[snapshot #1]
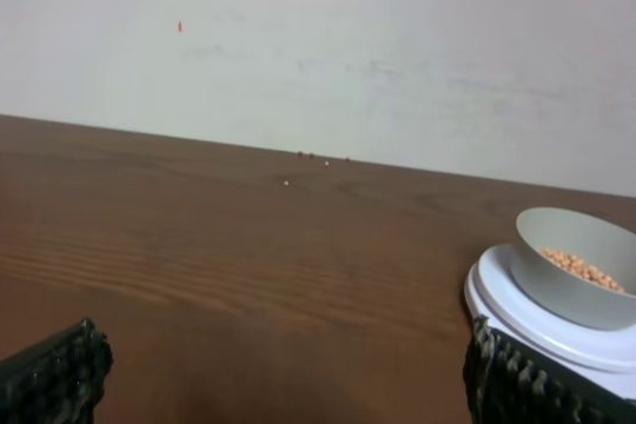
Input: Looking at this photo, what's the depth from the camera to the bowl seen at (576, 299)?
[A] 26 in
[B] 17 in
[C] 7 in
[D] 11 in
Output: D
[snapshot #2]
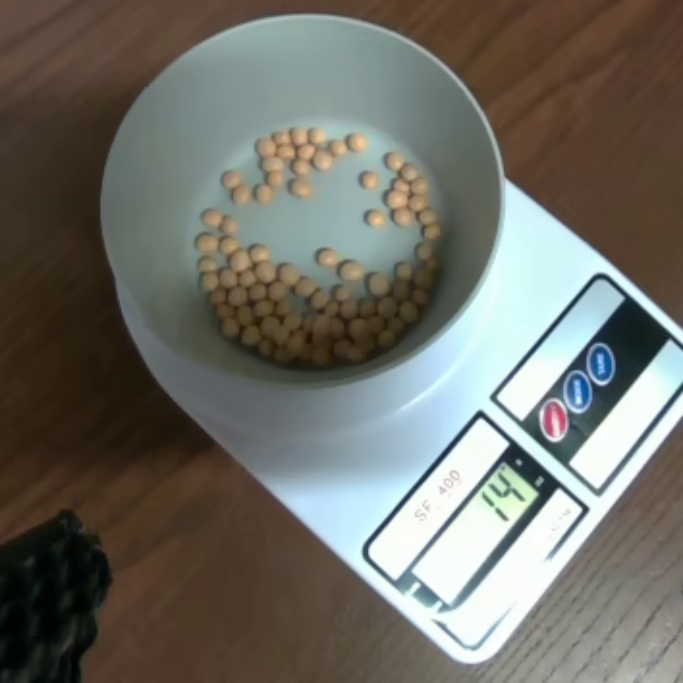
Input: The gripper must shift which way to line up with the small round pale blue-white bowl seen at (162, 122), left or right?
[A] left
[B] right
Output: A
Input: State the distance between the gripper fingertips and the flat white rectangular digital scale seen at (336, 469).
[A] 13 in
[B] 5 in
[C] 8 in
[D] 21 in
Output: B
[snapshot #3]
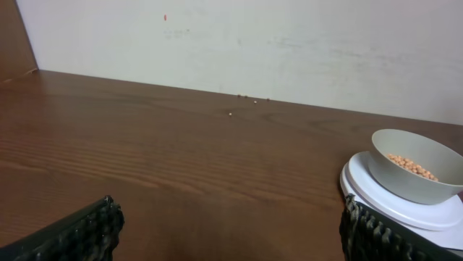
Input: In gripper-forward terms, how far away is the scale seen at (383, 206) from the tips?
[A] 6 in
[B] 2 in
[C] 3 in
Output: A
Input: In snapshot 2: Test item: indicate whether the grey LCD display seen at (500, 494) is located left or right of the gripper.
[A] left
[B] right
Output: B
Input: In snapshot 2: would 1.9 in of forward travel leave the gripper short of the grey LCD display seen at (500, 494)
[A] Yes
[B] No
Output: A
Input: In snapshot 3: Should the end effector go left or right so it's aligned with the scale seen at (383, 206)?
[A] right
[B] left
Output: A
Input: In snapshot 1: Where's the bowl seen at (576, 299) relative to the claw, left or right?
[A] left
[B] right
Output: B
